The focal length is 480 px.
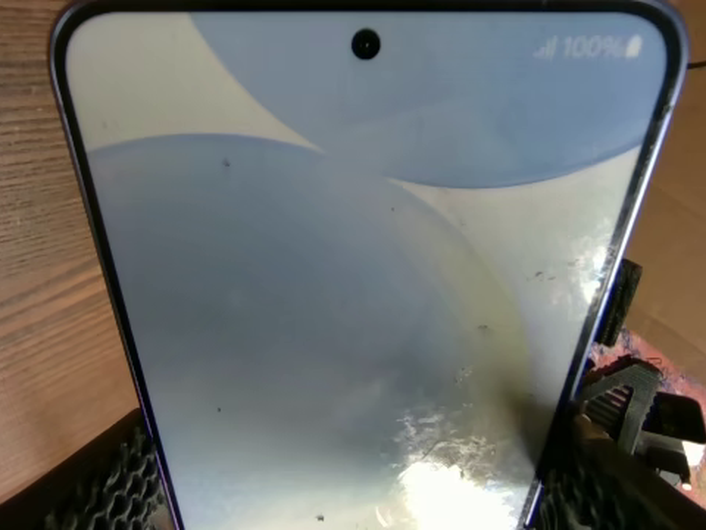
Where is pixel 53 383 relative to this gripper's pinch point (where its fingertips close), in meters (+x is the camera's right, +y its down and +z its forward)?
(-0.155, 0.029, 0.152)

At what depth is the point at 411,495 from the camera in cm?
9.6

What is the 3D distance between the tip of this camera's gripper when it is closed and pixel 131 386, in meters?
0.256

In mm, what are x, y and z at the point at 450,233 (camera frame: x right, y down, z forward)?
(14, -4, 68)

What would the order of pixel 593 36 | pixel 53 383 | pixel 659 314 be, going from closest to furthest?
pixel 593 36 → pixel 53 383 → pixel 659 314

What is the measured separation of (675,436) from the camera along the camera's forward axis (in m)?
0.328

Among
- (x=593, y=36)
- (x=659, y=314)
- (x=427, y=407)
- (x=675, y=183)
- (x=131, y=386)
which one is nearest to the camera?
(x=593, y=36)

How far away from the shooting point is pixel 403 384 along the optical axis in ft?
0.268

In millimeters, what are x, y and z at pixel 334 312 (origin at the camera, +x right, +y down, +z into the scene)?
(-3, 7, 75)

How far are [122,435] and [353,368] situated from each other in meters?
0.040

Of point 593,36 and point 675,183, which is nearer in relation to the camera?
point 593,36

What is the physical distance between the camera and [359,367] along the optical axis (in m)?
0.080

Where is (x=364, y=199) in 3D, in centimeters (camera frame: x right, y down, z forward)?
(0.1, -0.9, 6.6)

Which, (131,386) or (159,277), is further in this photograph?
(131,386)

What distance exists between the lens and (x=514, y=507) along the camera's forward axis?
0.316 ft

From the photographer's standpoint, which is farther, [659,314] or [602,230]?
[659,314]

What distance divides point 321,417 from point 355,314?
0.91 inches

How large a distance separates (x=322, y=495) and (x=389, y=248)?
0.057 meters

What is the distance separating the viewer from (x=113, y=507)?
2.99 inches

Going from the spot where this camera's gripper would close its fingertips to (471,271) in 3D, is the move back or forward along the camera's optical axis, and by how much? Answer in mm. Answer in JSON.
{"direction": "back", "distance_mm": 24}

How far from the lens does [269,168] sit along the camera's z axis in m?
0.064

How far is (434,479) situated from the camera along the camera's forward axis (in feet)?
0.306

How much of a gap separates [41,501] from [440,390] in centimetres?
6.0

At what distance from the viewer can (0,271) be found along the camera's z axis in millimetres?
180

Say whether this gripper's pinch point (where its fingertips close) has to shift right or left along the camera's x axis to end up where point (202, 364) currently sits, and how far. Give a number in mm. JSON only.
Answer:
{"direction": "left", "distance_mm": 21}

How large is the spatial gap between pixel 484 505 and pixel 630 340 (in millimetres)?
886

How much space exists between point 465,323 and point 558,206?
0.022m
